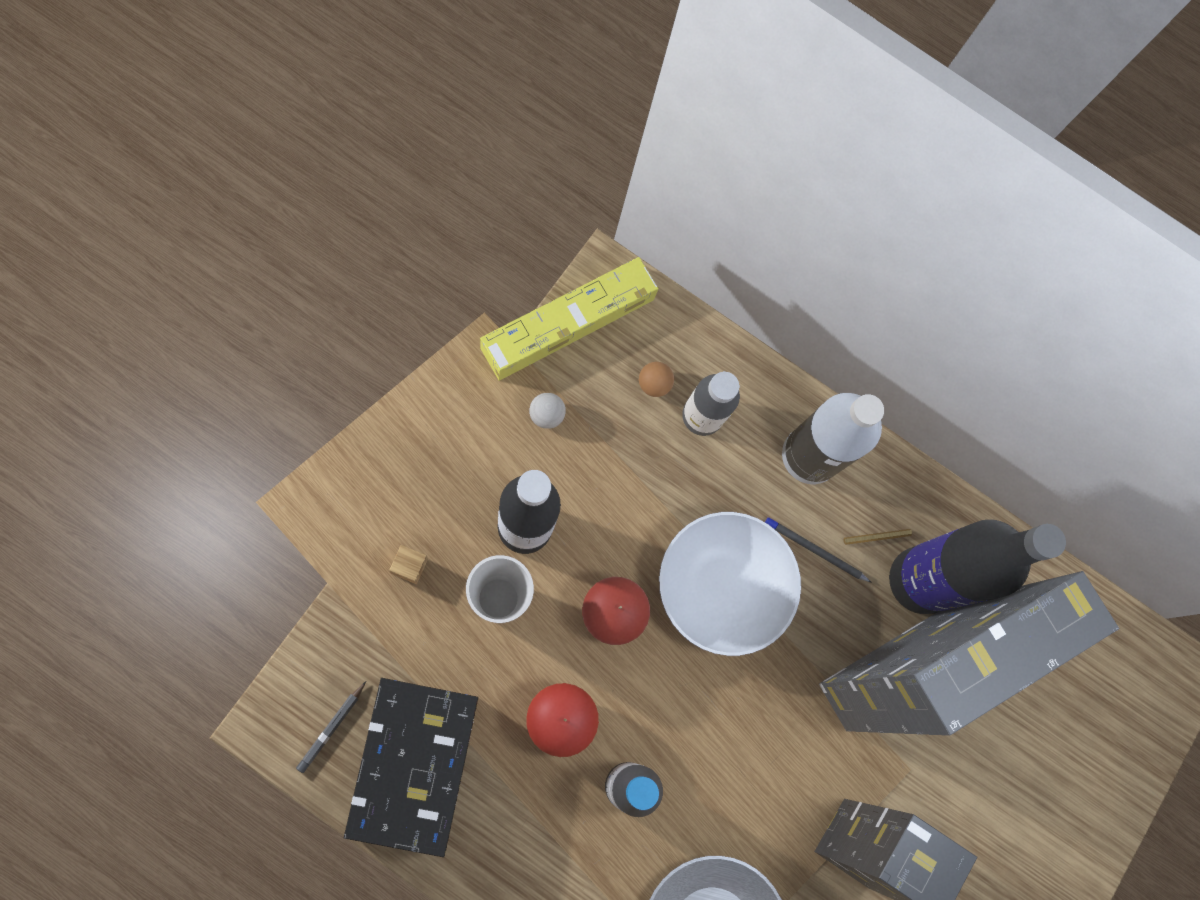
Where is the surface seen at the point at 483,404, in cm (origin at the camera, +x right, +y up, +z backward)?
(-13.0, 5.1, -129.6)

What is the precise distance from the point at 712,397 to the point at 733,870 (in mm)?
488

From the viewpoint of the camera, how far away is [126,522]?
2.099 m

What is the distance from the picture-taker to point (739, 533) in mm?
1275

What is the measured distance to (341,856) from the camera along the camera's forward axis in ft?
6.593

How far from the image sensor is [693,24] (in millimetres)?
1083

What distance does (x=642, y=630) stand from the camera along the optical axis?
3.977 feet

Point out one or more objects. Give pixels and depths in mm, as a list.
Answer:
- bottle (970,565): 1101 mm
- box (411,768): 1138 mm

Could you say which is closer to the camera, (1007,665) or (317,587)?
(1007,665)

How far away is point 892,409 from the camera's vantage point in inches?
59.86

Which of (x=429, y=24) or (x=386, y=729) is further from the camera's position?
(x=429, y=24)

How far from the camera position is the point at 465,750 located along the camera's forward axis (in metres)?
1.147

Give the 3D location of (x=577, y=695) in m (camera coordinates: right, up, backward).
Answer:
(-0.023, -0.249, -1.178)

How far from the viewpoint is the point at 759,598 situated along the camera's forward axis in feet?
4.176

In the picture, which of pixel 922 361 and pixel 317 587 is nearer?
pixel 922 361

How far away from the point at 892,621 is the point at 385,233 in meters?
1.378

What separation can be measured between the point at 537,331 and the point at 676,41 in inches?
13.36

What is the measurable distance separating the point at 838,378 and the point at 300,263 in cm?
116.7
